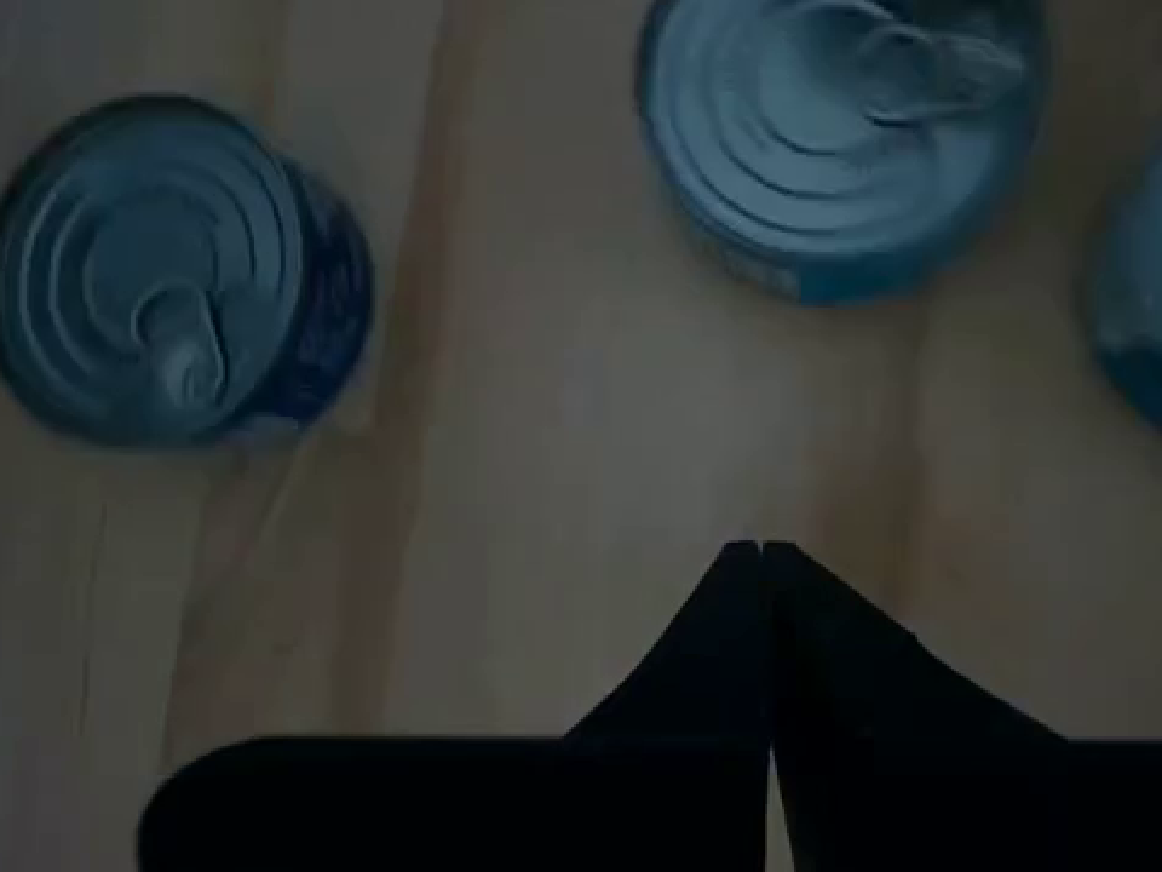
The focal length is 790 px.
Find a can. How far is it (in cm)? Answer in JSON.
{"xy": [177, 267], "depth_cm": 17.9}
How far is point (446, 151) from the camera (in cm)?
20.7
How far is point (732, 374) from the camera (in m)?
0.191
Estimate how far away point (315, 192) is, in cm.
18.8
